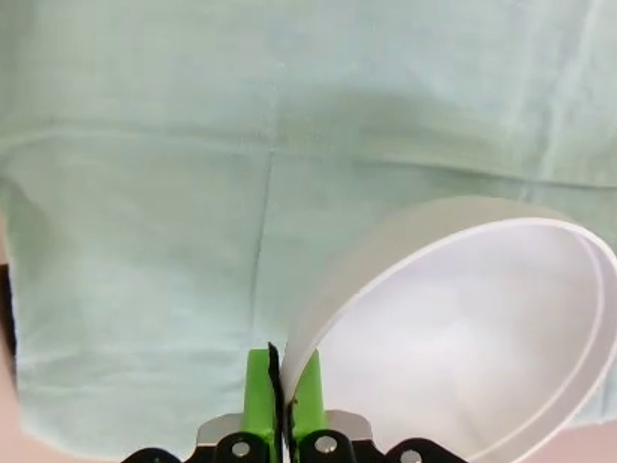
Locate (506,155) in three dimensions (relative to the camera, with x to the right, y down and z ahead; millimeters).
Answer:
(78, -30, 204)

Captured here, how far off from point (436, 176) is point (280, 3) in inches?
3.47

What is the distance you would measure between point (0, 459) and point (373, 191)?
0.853ft

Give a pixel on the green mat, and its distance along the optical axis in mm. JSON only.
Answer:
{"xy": [307, 59], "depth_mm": 172}

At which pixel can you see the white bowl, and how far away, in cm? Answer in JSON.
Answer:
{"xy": [470, 328], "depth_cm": 18.3}

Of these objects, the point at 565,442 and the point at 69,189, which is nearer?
the point at 69,189

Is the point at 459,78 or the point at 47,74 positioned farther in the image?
the point at 459,78

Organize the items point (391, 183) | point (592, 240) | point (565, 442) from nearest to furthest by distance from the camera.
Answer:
point (592, 240) → point (391, 183) → point (565, 442)

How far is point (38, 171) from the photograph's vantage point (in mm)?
174

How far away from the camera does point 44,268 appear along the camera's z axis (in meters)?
0.19

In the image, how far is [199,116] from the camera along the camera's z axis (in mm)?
176

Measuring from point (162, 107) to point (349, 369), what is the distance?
0.347 feet

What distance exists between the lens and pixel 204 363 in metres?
0.24

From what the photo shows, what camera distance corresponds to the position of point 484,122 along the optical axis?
0.19 meters

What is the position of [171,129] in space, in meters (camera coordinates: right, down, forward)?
(-0.046, -0.034, 0.177)

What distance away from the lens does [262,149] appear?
0.19 meters

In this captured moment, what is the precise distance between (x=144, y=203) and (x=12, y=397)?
13.8 centimetres

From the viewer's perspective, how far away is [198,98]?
0.566 feet

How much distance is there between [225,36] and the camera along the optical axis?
0.16 meters
